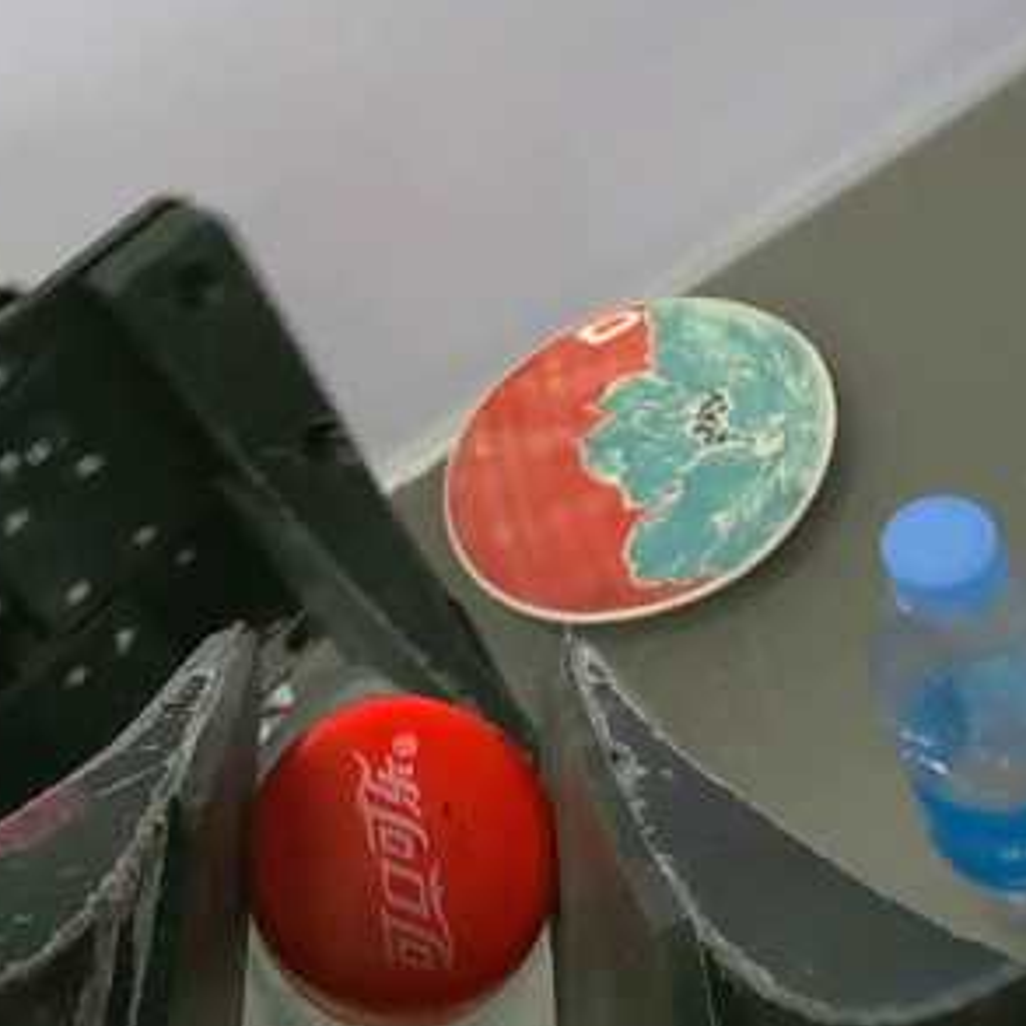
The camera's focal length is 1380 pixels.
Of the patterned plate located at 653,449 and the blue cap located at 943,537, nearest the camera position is the blue cap.
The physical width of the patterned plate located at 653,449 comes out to 21.5 cm.
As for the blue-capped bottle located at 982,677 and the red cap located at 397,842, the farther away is the blue-capped bottle.
